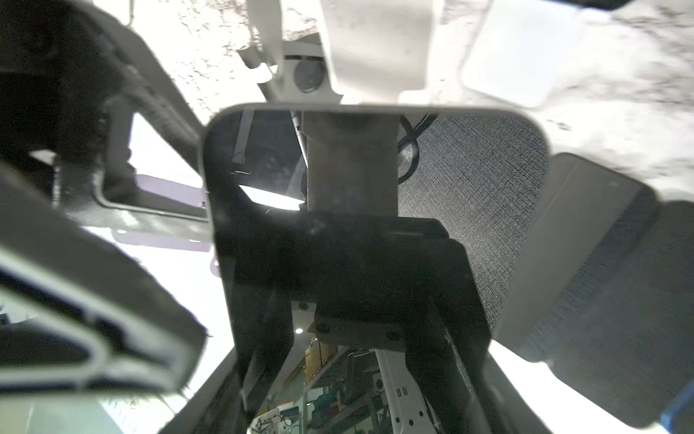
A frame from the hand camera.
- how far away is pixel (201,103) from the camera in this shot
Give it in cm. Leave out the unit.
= 30
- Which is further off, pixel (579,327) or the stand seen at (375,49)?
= pixel (579,327)
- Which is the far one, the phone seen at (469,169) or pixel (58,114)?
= phone seen at (469,169)
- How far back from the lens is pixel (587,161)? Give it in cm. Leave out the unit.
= 18
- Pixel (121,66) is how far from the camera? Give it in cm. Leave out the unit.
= 7
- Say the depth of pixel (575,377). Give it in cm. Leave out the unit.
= 18
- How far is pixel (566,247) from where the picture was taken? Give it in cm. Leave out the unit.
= 18
